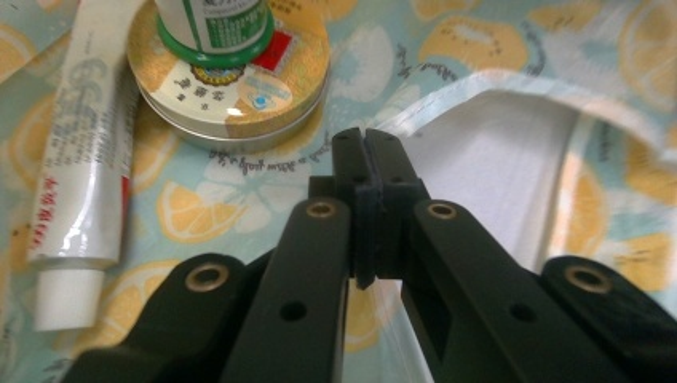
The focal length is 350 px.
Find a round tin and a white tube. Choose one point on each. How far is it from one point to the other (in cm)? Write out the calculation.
Round tin: at (235, 107), depth ≈ 11.6 cm
White tube: at (80, 197), depth ≈ 10.1 cm
Offset in the image plane ≈ 5.1 cm
Depth offset = 11.6 - 10.1 = 1.5 cm
Total distance = sqrt(offset in the image plane^2 + depth offset^2) = sqrt(5.1^2 + 1.5^2) = 5.3 cm
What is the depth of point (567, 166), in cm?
16.0
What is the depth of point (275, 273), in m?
0.061
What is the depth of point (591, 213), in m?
0.152
